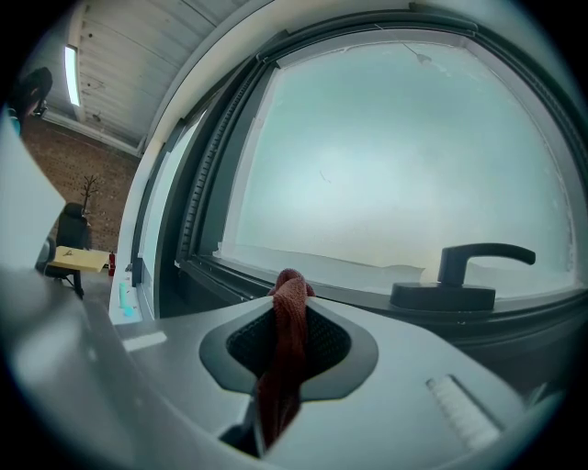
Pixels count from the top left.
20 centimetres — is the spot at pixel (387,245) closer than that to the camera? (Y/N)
Y.

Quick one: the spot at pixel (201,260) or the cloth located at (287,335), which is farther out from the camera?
The spot at pixel (201,260).

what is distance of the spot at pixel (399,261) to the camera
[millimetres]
I'd say 136 millimetres.

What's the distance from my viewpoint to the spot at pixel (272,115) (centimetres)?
I'd say 31.2 centimetres.

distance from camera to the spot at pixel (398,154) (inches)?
It's 6.1 inches away.

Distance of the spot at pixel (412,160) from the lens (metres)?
Maybe 0.143 metres.

